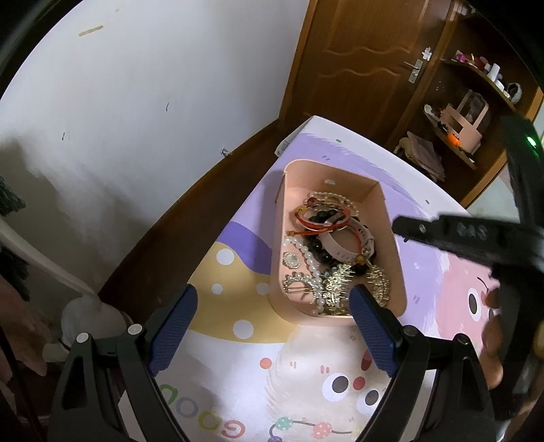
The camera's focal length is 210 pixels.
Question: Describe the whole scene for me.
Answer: A black gripper reaches over a table covered with a colorful patterned cloth, with a hand visible at the right edge. Various pieces of jewelry are gathered in the middle of the table. Behind it are a pale wall, a brown wooden door and some corner shelves.

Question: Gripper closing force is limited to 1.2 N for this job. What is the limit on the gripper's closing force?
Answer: The gripper's closing force is limited to 1.2 N.

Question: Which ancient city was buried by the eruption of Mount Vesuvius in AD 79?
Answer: Pompeii was buried by the eruption of Mount Vesuvius in AD 79.

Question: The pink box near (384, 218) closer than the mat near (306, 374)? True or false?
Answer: false

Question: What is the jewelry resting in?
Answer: The jewelry is resting in a pink box on the table.

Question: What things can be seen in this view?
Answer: Pink box, jewelry, patterned tablecloth, door, shelves, gripper

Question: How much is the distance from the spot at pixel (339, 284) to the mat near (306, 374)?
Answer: Somewhere around 9.3 centimetres.

